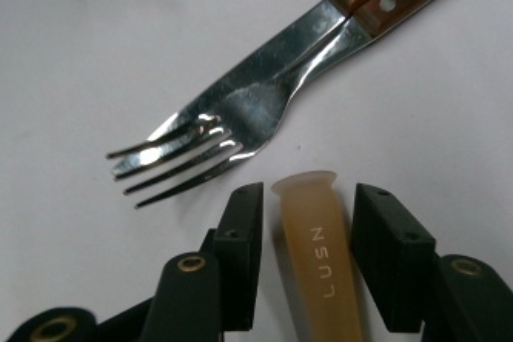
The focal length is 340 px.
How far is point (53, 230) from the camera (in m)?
0.116
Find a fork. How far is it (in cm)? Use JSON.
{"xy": [204, 131], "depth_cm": 12.1}
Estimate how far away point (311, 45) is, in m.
0.127
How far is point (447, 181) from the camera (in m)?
0.114
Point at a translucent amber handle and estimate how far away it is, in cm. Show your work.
Location: (319, 270)
Endpoints: (297, 278), (351, 267)
Size in the image = sqrt((351 - 297)^2 + (278 - 267)^2) = 55 px
True size: about 1.4 cm
Depth = focal length * true size / size in the image = 340 * 1.4 / 55 = 8.7 cm
